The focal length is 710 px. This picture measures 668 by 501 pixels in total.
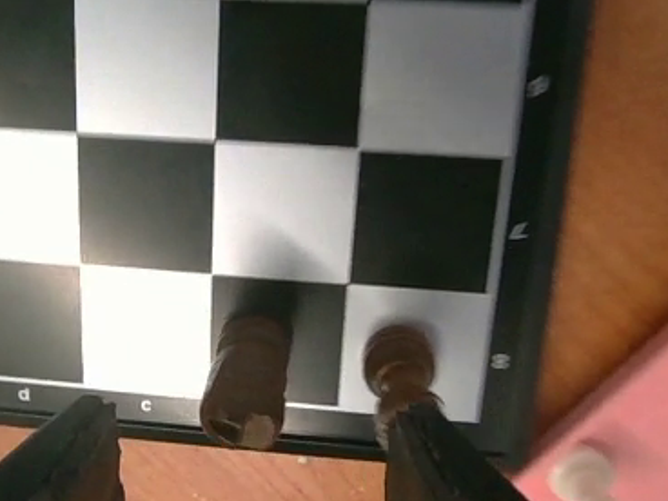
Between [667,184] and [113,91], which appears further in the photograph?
[667,184]

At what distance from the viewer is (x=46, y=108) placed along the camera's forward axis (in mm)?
152

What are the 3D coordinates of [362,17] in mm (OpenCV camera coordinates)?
(6, -49, 146)

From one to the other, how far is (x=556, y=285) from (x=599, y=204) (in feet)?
0.074

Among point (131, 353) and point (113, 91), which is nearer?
point (113, 91)

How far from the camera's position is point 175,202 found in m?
0.159

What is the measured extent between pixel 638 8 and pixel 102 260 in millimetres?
134

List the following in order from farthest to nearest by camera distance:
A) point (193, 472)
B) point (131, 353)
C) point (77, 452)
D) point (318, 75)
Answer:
point (193, 472)
point (131, 353)
point (318, 75)
point (77, 452)

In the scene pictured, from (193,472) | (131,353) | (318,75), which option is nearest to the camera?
(318,75)

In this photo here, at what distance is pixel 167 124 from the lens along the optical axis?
0.503 feet

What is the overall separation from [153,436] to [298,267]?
0.192ft

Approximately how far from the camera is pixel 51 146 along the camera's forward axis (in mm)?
154

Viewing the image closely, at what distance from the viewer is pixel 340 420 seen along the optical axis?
17.8 cm

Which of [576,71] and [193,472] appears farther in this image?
[193,472]

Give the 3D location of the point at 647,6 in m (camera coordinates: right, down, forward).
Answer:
(0.069, -0.054, 0.161)

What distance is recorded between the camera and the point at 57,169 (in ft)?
0.513

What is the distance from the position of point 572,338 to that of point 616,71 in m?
0.066

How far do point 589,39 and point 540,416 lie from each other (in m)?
0.097

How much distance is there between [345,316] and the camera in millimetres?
169

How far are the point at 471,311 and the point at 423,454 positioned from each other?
0.290 ft

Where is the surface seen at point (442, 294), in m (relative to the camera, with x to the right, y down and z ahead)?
(0.024, 0.010, 0.167)

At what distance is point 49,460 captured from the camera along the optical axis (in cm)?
7.0

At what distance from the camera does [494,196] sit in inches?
6.29
